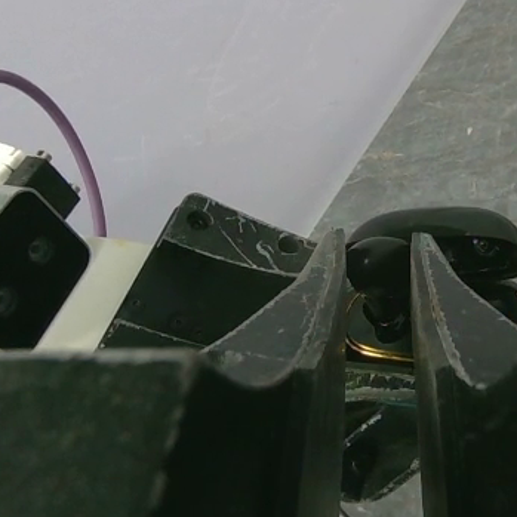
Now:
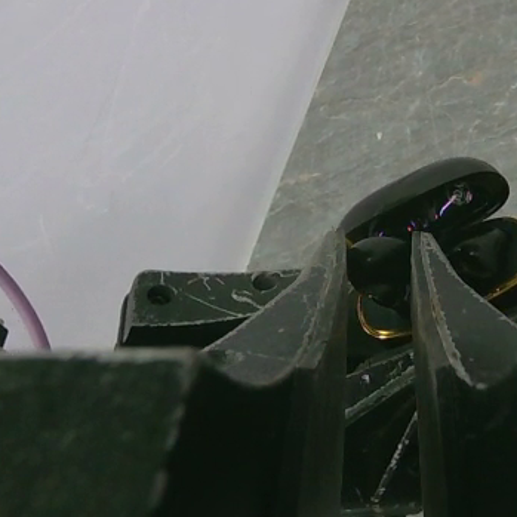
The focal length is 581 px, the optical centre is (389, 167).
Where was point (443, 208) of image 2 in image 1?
moved
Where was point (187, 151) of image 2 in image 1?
[284, 106]
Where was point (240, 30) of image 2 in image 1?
[359, 1]
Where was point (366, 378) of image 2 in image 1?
moved
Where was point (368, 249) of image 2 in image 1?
on the gripper
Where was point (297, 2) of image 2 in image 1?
out of view
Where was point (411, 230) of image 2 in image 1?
moved
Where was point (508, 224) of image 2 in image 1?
moved
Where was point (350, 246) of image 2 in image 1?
on the gripper
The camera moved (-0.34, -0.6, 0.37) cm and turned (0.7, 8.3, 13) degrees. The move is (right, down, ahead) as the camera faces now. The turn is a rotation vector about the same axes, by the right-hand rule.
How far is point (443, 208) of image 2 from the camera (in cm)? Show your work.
In image 1: it moved, so can't triangulate
Depth by eye ≈ 16.3 cm
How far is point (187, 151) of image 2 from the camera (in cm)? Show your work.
In image 1: (284, 106)
Lens distortion: small
With the camera's turn undone = (284, 106) rotated by (-0.7, -8.3, -13) degrees = (184, 147)
Shift in y = 147 − 151 = -4 px, too small to triangulate
Depth by eye ≈ 72.5 cm
